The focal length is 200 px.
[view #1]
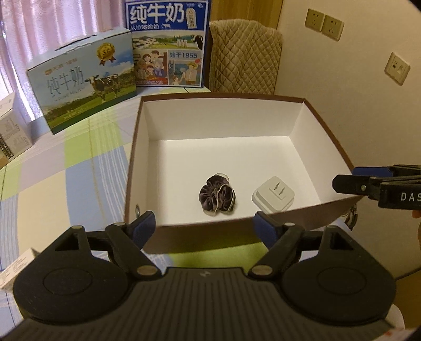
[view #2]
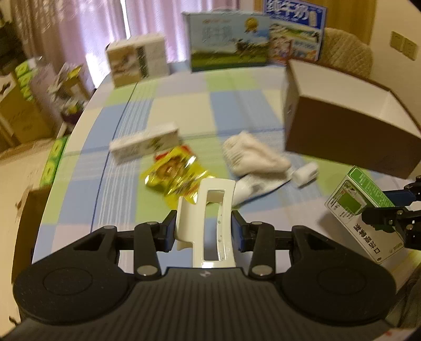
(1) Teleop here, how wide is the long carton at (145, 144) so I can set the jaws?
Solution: approx. 4.2 centimeters
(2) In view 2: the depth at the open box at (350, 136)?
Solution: approx. 27.3 centimeters
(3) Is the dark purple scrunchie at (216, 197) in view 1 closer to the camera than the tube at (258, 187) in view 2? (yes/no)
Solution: no
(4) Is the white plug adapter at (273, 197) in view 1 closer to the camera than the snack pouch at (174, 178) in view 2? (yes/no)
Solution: no
